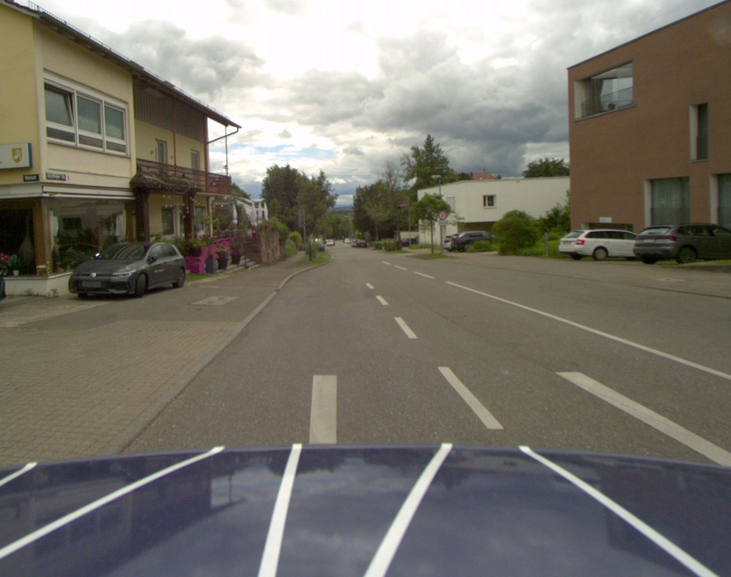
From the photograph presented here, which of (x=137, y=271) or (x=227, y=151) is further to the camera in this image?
(x=227, y=151)

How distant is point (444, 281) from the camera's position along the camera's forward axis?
15333mm

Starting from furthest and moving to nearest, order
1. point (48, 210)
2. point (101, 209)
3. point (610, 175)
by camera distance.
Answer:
point (610, 175) → point (101, 209) → point (48, 210)

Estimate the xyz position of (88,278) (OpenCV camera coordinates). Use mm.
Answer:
(-6750, -191, 9883)

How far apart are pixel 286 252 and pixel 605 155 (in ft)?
82.2

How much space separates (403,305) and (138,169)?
34.6 feet

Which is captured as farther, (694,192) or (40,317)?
(694,192)

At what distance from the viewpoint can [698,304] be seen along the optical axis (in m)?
10.9

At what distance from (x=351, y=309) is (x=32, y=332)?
621 centimetres

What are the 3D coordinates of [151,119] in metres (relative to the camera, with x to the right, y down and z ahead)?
(-9.48, -7.32, 17.43)

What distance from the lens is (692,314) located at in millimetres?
9453

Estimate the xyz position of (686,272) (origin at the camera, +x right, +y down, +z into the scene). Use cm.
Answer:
(998, -66, 1601)

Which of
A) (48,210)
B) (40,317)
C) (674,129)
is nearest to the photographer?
(40,317)

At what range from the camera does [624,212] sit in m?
26.1

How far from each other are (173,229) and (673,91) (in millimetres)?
24798

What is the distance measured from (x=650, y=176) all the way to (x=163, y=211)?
951 inches

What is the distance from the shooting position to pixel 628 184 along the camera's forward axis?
83.8ft

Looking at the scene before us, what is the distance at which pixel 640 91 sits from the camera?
941 inches

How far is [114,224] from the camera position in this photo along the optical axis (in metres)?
16.5

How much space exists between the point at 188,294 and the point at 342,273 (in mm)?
8338

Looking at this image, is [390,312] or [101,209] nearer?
[390,312]

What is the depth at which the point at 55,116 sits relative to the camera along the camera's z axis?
1344 centimetres

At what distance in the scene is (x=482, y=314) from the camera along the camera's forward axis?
30.3ft
